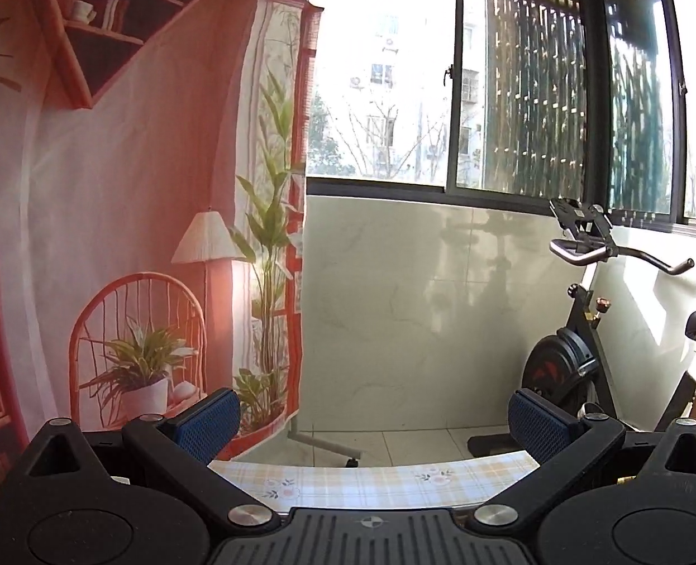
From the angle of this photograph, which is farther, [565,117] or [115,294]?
[565,117]

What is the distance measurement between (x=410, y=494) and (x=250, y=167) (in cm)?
90.8

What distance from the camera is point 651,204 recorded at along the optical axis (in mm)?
1374

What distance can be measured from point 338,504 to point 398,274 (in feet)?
3.655

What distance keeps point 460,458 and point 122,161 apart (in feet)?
5.100

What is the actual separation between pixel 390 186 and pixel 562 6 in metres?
1.405

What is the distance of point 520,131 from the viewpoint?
1761 millimetres

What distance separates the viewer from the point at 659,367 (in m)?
1.158

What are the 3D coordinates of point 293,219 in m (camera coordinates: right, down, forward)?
(-0.178, -0.205, 1.349)

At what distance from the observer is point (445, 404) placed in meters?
1.747

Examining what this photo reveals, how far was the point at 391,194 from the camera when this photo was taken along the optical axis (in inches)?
63.90

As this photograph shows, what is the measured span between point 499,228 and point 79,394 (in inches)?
62.08

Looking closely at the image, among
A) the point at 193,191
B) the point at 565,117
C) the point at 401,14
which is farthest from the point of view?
the point at 565,117

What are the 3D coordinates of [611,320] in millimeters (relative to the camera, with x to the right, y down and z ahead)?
(1040, 144, 1417)

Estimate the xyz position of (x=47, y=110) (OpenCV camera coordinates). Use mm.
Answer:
(-525, -299, 540)

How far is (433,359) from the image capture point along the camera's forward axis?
1.706 metres

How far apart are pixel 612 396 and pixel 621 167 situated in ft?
3.638

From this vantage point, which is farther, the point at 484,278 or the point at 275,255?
the point at 484,278

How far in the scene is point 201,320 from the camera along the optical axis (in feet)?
3.302

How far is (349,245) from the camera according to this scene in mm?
1589

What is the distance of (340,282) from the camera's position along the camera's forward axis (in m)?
1.606

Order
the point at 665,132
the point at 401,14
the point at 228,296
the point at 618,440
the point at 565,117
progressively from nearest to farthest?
the point at 618,440 < the point at 228,296 < the point at 665,132 < the point at 401,14 < the point at 565,117

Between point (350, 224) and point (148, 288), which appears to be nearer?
point (148, 288)
